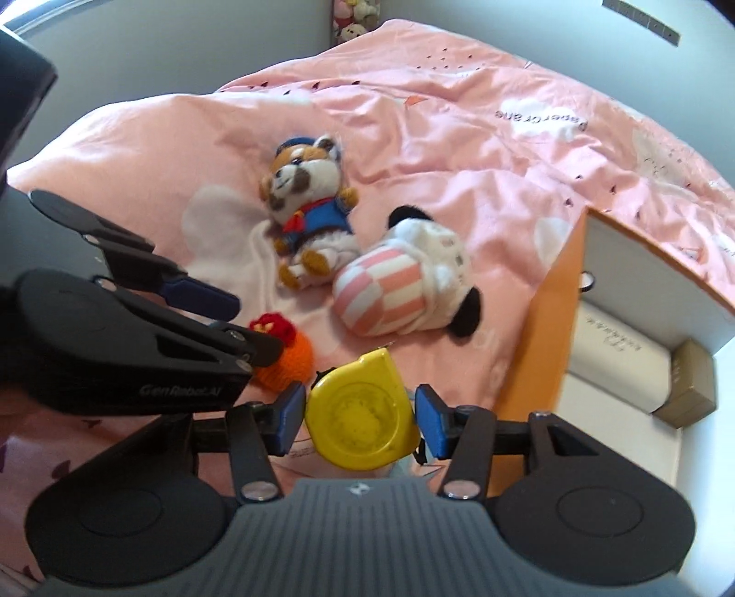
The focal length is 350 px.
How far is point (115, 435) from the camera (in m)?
0.151
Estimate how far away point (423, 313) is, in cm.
22.9
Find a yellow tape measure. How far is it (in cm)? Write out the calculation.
Pixel: (361, 416)
Edge pixels: (310, 437), (408, 395)
Apparent size = √((408 - 310)² + (437 - 395)²) = 107 px
Physical size ≈ 4.4 cm
Depth = focal length × physical size / apparent size = 350 × 4.4 / 107 = 14.4 cm
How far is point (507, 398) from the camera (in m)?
0.208
